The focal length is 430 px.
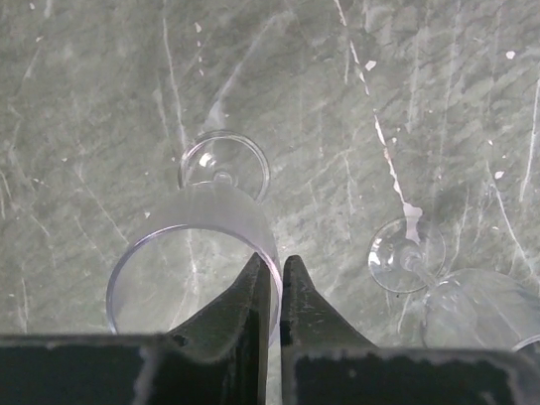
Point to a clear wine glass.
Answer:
(192,250)

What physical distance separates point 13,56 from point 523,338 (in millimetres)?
354

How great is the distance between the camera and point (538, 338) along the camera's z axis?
0.582 feet

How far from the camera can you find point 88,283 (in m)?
0.348

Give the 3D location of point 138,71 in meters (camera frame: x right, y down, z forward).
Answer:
(-0.093, -0.093, 0.313)

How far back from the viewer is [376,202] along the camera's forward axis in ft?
1.127

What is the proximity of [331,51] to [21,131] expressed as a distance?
23.2 centimetres

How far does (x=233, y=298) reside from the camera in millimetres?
99

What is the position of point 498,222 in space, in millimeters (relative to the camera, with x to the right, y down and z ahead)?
(196, 17, 353)

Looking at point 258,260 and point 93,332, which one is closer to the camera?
point 258,260

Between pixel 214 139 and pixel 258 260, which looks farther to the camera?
pixel 214 139

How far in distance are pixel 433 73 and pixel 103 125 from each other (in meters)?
0.250

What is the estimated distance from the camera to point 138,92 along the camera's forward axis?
31.6cm

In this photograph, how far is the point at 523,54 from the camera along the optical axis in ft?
1.054

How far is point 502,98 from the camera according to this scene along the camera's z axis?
0.329 meters

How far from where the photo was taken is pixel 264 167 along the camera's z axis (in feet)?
1.093

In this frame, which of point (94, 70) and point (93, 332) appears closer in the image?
point (94, 70)

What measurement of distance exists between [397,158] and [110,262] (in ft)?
0.792
